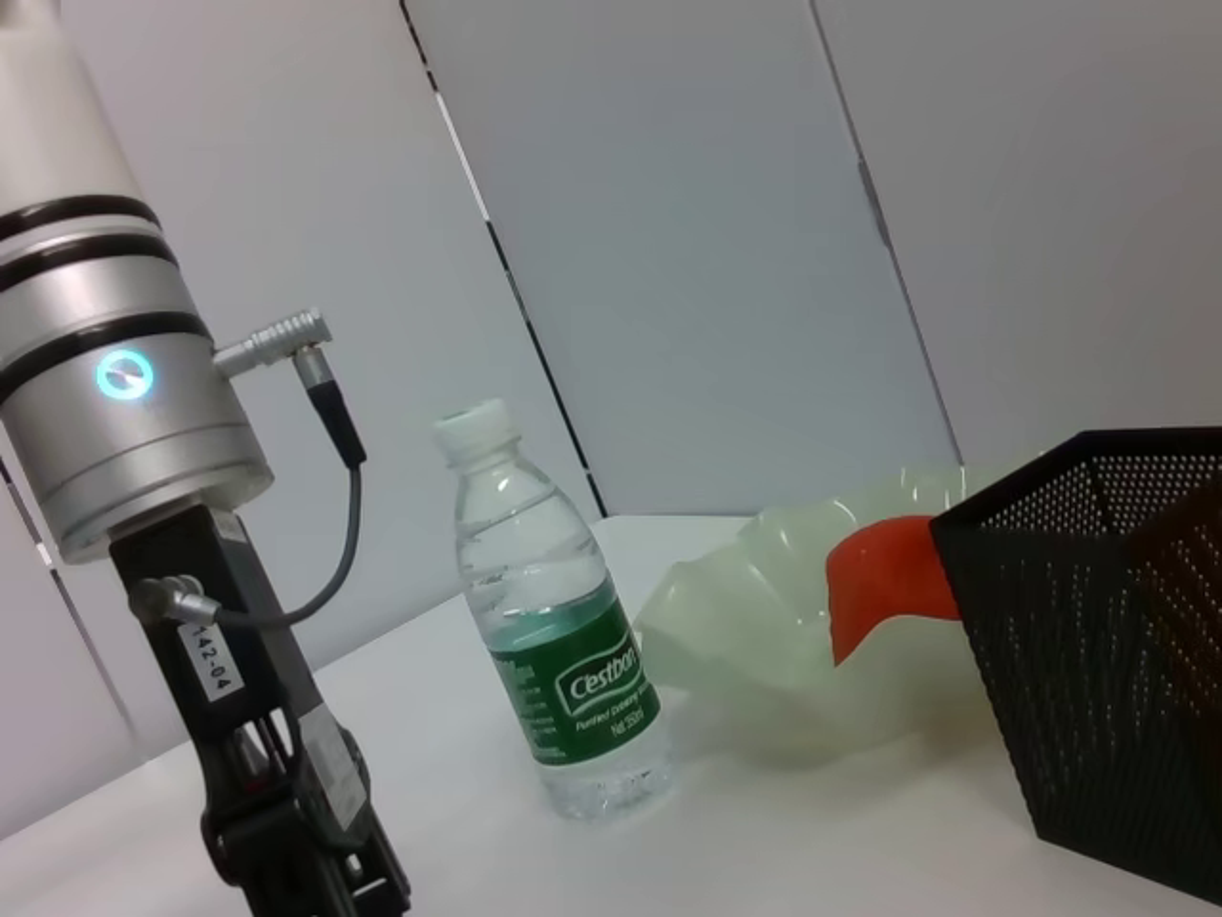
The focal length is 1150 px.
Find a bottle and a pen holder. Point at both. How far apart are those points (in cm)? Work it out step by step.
Bottle: pixel (560, 640), depth: about 46.5 cm
Pen holder: pixel (1125, 650), depth: about 30.0 cm
Gap across the image: about 15.6 cm
Depth gap = 46.5 - 30.0 = 16.5 cm
Straight-line distance = sqrt(gap across the image^2 + depth gap^2) = sqrt(15.6^2 + 16.5^2) = 22.7 cm
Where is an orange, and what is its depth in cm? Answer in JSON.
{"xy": [890, 572], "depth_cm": 45.9}
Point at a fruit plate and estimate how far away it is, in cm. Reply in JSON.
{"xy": [755, 629], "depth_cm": 56.4}
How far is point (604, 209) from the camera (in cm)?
83.2
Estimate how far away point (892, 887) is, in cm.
37.1
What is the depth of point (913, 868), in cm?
37.6
